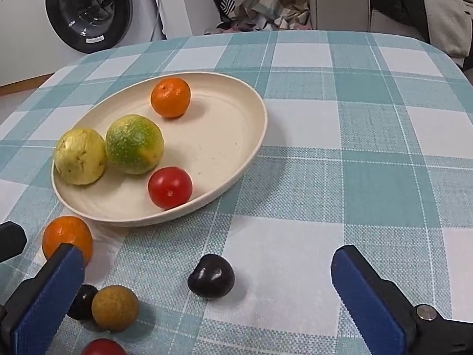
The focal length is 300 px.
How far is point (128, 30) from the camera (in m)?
1.200
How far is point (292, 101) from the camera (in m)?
0.290
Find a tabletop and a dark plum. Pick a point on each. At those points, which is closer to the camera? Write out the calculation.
Tabletop: at (390, 179), depth ~ 19.7 cm
Dark plum: at (212, 276), depth ~ 15.5 cm
Compare the depths: 15.5 < 19.7
Answer: dark plum
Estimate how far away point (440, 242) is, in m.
0.150
